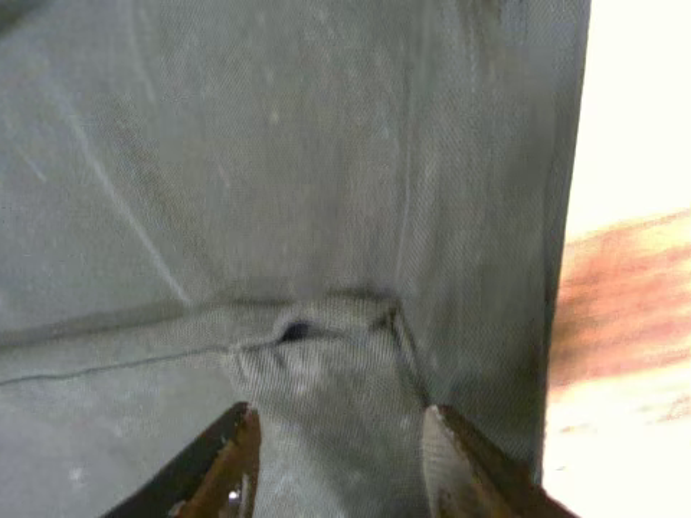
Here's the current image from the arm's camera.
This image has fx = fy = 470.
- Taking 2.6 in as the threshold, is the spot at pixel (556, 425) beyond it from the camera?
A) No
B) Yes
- B)
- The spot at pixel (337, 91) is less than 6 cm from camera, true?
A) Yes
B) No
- B)
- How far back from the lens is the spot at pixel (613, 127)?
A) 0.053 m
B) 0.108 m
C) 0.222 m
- B)
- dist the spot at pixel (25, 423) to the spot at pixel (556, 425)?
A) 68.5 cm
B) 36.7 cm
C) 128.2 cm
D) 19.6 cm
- D)
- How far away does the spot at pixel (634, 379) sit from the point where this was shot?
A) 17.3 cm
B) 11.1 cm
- B)
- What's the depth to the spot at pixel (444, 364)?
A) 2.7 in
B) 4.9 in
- B)
